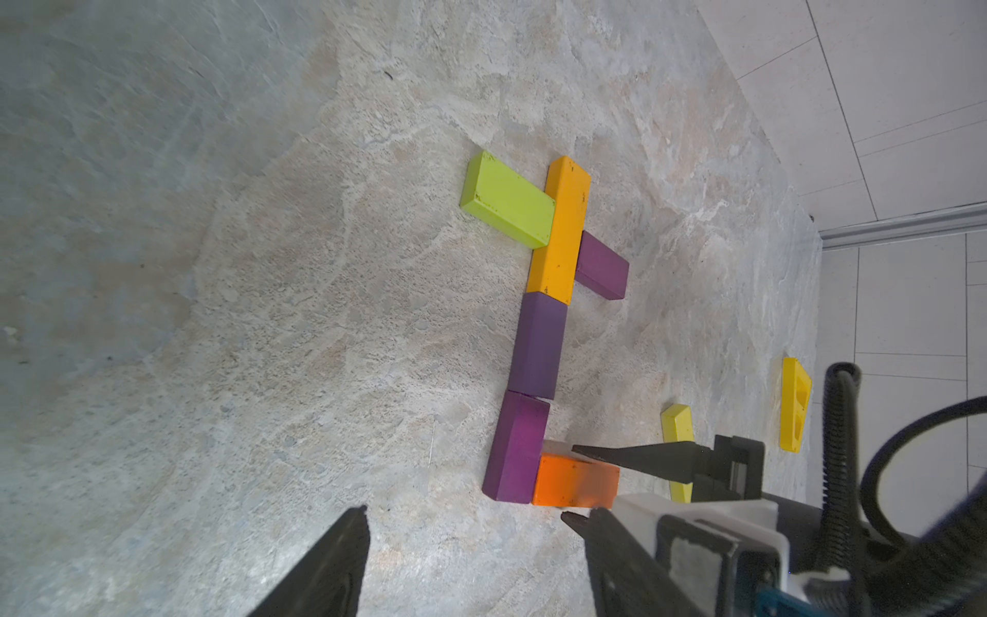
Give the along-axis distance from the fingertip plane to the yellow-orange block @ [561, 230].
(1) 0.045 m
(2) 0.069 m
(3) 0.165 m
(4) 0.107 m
3

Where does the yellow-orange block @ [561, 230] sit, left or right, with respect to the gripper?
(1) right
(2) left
1

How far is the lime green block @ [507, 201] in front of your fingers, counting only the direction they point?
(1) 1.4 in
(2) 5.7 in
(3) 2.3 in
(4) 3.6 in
2

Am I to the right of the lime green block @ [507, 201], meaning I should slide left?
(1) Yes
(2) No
2

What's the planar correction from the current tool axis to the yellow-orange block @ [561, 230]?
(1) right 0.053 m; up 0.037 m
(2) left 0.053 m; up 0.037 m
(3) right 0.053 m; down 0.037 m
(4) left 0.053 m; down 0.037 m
1

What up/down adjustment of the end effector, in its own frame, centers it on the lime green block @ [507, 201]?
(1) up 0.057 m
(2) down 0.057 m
1

